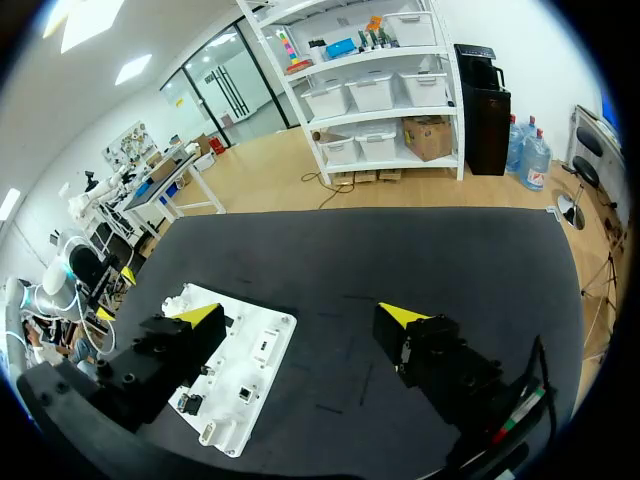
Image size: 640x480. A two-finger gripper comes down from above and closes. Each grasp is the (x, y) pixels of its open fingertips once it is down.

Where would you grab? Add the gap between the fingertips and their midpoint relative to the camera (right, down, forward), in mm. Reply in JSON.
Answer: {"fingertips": [[266, 373], [277, 324]], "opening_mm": 75, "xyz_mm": [-51, 159, 260]}

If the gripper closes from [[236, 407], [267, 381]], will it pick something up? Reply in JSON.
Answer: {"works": true}

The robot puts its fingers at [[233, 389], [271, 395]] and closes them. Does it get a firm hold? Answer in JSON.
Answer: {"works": true}

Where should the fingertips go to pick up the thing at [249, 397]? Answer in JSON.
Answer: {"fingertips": [[250, 410], [251, 379]]}

